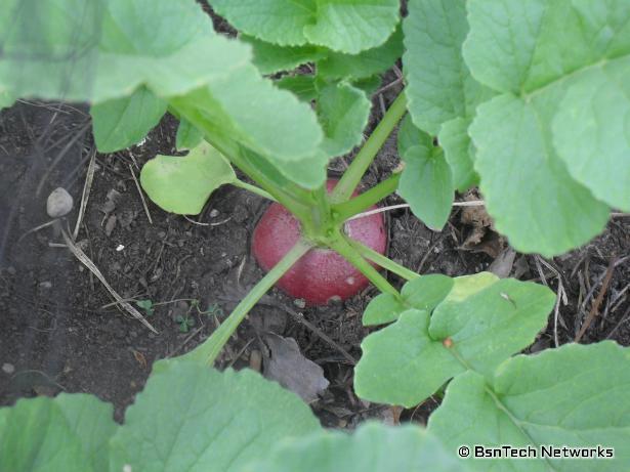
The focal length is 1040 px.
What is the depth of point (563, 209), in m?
0.23
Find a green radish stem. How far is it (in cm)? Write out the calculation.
Location: (245, 307)
Edge pixels: (197, 361), (305, 242)
Size in pixels = sqrt((305 - 197)^2 + (361 - 242)^2) = 161 px
Real size ≈ 4.5 cm
Distance from the camera = focal length * real size / size in pixels = 1040 * 4.5 / 161 = 29.1 cm
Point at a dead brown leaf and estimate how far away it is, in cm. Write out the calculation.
Location: (293, 368)
Edge pixels: (263, 335), (318, 397)
Size in pixels = sqrt((318 - 263)^2 + (397 - 335)^2) = 83 px
Real size ≈ 2.6 cm
Distance from the camera = focal length * real size / size in pixels = 1040 * 2.6 / 83 = 32.6 cm
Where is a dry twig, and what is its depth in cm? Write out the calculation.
Location: (103, 281)
Edge pixels: (61, 228), (155, 333)
Size in pixels = sqrt((155 - 61)^2 + (333 - 228)^2) = 141 px
Real size ≈ 4.3 cm
Distance from the camera = focal length * real size / size in pixels = 1040 * 4.3 / 141 = 31.7 cm
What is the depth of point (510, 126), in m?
0.23
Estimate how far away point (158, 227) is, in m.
0.33
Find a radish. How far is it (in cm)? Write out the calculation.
Location: (317, 261)
Edge pixels: (252, 247), (383, 253)
Size in pixels = sqrt((383 - 252)^2 + (253 - 247)^2) = 131 px
Real size ≈ 4.0 cm
Distance from the camera = focal length * real size / size in pixels = 1040 * 4.0 / 131 = 31.8 cm
